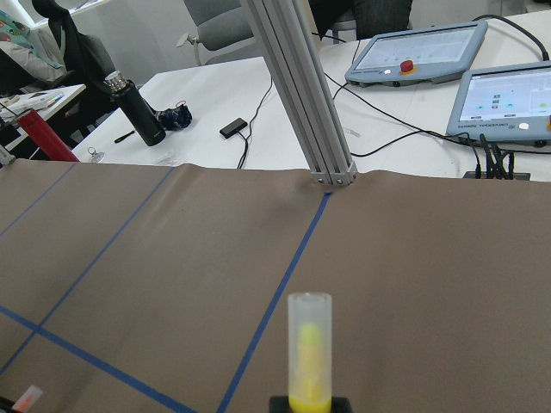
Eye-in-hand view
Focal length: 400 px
The spot at [539, 147] is at a depth of 65.4 centimetres.
Between the spot at [219, 46] and the spot at [15, 183], the one that lies farther from the camera is the spot at [219, 46].
Comparing how far the spot at [434, 37] and the spot at [230, 344] are from the camera, the farther is the spot at [434, 37].
Along the camera's viewing axis, the spot at [437, 225] is 50.1 centimetres out.
Measured from the camera, the spot at [74, 315] is 64.8 centimetres away.
